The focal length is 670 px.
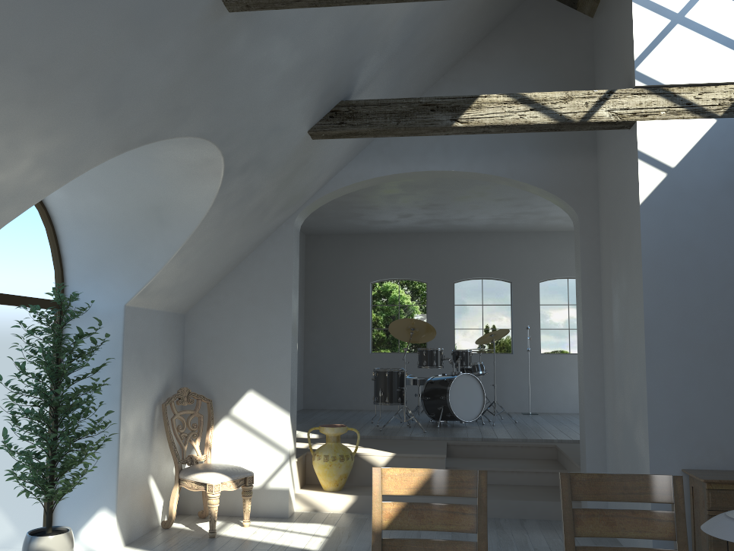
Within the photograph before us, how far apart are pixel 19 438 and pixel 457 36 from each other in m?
4.58

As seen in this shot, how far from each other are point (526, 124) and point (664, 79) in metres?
0.99

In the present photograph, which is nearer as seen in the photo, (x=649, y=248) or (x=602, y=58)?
(x=649, y=248)

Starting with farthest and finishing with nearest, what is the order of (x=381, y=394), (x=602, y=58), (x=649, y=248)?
(x=381, y=394), (x=602, y=58), (x=649, y=248)

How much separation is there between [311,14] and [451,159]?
2615 mm

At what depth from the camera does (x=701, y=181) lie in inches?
182

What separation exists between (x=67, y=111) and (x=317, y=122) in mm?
2283

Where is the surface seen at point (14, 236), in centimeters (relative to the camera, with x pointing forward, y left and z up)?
(466, 244, 27)

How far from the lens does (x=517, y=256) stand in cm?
1108

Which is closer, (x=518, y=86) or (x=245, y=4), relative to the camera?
(x=245, y=4)

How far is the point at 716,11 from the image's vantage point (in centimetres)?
473

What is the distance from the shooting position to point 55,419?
4422mm

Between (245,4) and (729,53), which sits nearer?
(245,4)

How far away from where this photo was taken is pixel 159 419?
5.70 meters

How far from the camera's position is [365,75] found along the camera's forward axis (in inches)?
196

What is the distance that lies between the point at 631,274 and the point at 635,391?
84 cm

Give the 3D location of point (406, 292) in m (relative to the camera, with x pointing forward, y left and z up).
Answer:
(11.34, -0.67, -0.28)

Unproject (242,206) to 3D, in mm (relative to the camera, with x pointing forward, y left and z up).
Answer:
(5247, 972, 537)

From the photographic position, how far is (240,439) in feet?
20.0

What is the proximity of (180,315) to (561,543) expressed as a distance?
3.78 metres

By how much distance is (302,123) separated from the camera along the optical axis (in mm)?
4841

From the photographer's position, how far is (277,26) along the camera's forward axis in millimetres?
3648

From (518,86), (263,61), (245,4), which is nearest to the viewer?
(245,4)
